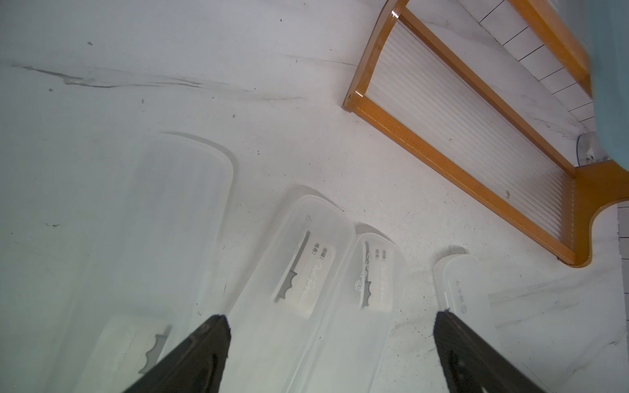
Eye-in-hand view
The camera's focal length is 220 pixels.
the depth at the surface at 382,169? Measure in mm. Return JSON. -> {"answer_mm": 279}
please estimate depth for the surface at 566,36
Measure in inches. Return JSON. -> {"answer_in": 6.7}
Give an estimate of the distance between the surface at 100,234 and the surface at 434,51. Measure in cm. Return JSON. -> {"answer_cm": 45.0}
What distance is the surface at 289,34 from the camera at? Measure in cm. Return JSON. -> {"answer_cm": 25.3}
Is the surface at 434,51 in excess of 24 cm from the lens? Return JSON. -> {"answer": true}
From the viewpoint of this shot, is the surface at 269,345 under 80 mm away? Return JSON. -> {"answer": false}
